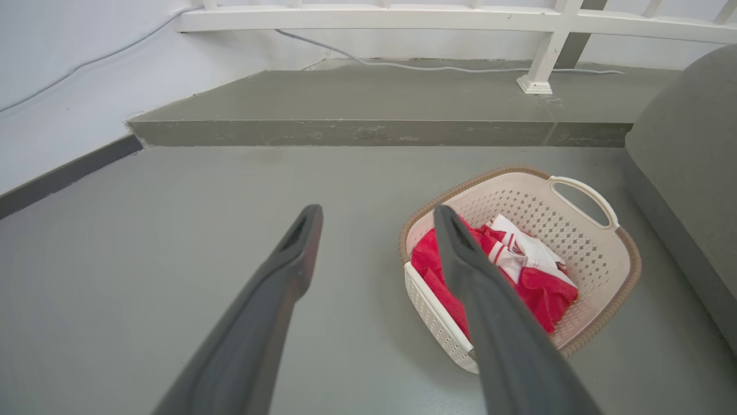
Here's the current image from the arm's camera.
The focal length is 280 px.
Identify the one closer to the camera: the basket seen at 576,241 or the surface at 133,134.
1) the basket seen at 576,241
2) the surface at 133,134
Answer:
1) the basket seen at 576,241
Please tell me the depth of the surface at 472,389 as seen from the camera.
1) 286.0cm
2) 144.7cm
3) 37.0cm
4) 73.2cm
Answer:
3) 37.0cm
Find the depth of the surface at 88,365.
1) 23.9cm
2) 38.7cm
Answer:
2) 38.7cm
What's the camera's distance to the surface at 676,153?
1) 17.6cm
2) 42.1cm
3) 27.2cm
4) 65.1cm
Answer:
2) 42.1cm
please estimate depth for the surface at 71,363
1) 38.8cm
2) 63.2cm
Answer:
1) 38.8cm
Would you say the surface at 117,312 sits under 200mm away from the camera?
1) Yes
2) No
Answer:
2) No
